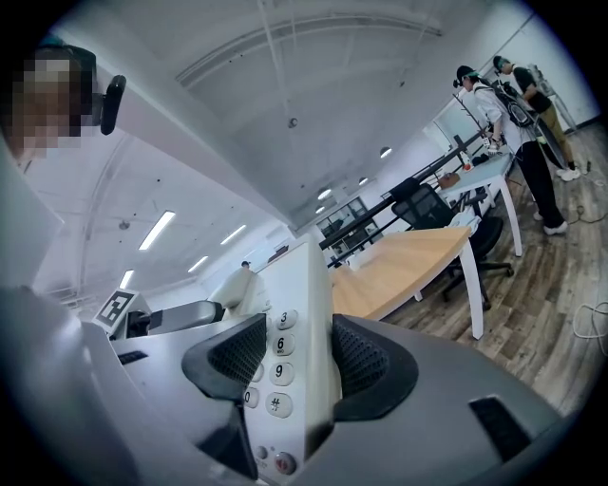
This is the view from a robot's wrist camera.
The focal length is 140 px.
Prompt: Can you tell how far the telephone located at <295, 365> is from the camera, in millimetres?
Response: Approx. 72 mm

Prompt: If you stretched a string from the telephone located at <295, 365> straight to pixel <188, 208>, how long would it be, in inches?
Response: Approx. 164.6 in

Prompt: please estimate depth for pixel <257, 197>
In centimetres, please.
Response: Approx. 223.9 cm

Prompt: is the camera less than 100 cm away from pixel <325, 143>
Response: No

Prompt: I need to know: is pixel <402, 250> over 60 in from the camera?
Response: No

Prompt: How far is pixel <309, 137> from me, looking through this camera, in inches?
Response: Approx. 116.8 in

